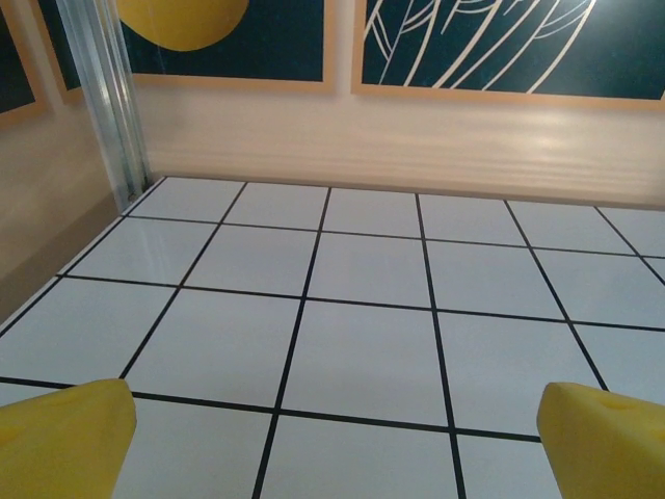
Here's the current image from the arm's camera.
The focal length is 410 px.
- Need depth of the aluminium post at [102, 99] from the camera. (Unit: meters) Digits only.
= 0.444
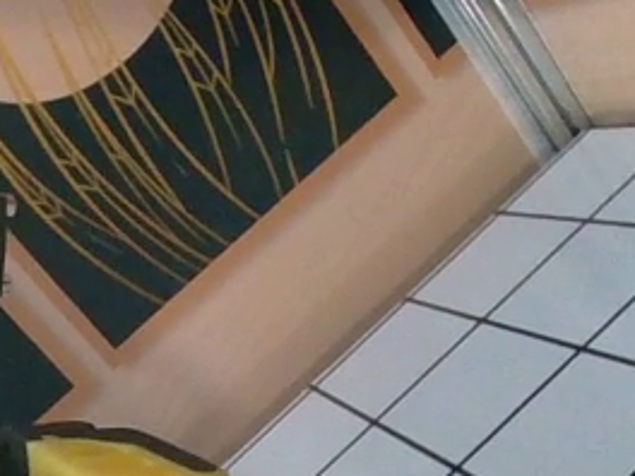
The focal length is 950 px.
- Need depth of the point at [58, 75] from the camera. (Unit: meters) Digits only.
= 0.699
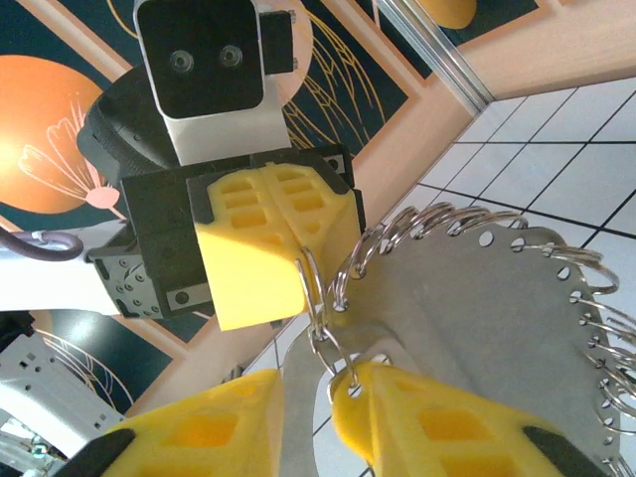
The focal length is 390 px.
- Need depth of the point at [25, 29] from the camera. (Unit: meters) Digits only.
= 0.626
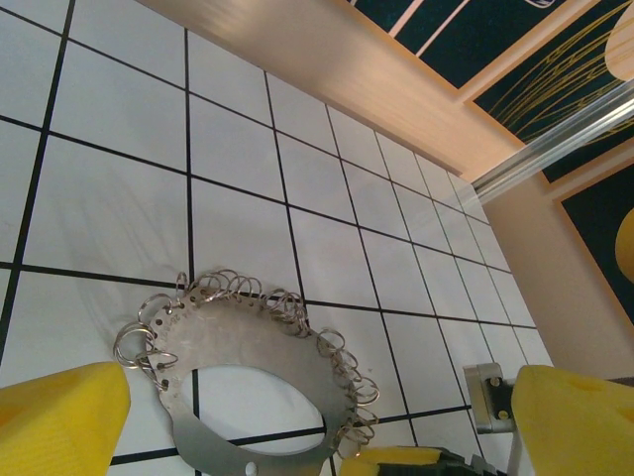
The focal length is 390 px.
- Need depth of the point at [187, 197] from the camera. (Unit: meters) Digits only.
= 0.307
